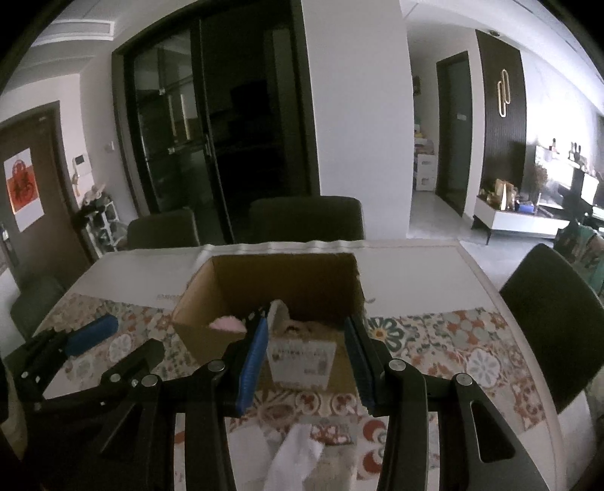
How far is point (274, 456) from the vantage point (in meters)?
0.223

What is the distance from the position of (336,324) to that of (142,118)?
2.041 m

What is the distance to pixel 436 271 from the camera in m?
0.509

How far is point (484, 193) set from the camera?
71.78 inches

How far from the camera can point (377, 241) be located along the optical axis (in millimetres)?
644

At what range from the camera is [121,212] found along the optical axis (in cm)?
161.5

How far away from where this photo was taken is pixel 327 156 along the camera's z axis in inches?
50.77

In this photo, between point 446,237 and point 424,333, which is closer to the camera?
point 424,333

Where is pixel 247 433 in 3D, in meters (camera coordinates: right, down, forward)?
(-0.082, 0.244, 0.255)

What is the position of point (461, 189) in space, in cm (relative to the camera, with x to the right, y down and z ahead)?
(200.6, -90.8, 240.8)

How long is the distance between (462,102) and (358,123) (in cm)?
210.8

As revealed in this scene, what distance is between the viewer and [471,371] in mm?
281

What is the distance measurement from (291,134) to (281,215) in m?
0.980

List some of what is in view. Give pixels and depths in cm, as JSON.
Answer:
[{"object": "white soft cloth", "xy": [295, 459], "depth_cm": 20.2}]

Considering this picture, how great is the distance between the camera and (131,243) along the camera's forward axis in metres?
0.790

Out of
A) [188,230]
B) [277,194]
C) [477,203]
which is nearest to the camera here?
[188,230]

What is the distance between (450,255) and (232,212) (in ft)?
5.144

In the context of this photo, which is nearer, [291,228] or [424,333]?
[424,333]
